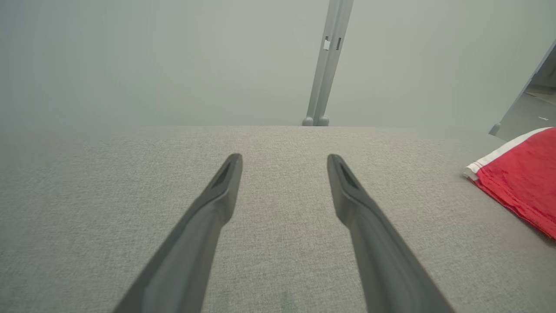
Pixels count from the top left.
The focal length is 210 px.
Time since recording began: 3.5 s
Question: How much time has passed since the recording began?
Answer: 3.5 seconds

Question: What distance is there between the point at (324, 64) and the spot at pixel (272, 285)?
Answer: 629 mm

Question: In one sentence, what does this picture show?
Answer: A two-fingered gripper points out over a light grey, fabric-like surface, with a piece of red and white cloth at the right edge and pale panels behind.

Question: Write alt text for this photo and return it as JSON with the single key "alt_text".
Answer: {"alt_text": "Gripper fingers above a speckled grey surface, with a red and white cloth at the right edge and pale panels behind"}

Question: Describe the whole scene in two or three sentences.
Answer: Two dark grey gripper fingers reach up from the bottom of the view over a flat, speckled grey surface. A red cloth with a white edge lies at the right, partly cut off by the frame. Behind the surface are plain, pale panels with a metallic vertical frame between them.

